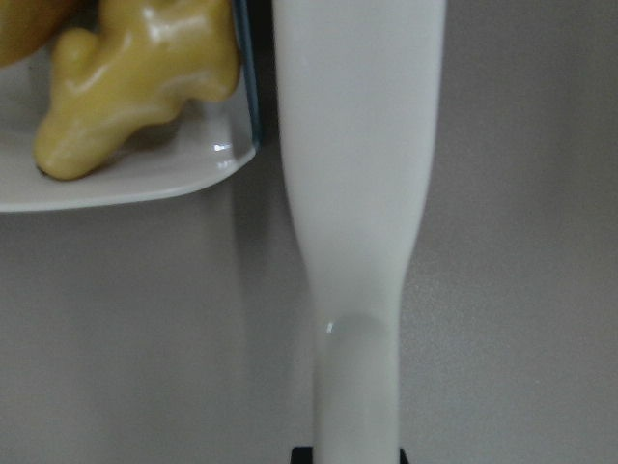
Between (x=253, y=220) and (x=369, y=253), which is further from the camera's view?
(x=253, y=220)

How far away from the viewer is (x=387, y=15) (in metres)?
0.09

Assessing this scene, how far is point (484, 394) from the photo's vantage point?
0.785ft

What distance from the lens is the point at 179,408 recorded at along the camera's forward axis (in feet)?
0.78

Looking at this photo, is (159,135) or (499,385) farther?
(499,385)

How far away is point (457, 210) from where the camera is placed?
197mm

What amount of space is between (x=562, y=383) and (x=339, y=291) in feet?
0.63

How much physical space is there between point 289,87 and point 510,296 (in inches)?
6.49

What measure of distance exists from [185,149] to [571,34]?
0.511 feet

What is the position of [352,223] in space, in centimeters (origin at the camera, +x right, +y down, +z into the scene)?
(1.0, -0.2, 10.5)

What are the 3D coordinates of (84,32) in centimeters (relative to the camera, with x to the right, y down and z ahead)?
(-7.4, -6.5, 14.6)

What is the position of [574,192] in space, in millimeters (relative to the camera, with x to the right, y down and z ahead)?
(115, -16, 195)

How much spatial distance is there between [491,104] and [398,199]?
0.10 metres

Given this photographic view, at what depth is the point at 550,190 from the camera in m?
0.19

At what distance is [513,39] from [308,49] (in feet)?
0.36

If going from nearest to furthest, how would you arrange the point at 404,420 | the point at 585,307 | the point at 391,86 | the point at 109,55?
the point at 391,86 < the point at 109,55 < the point at 585,307 < the point at 404,420

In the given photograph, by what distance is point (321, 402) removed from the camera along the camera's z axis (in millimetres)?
115

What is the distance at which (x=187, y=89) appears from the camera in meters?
0.15

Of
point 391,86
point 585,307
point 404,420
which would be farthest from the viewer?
point 404,420

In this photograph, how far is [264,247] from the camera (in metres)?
0.20

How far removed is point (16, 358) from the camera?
0.22 metres

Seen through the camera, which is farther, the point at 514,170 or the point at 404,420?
the point at 404,420

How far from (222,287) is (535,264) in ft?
0.48
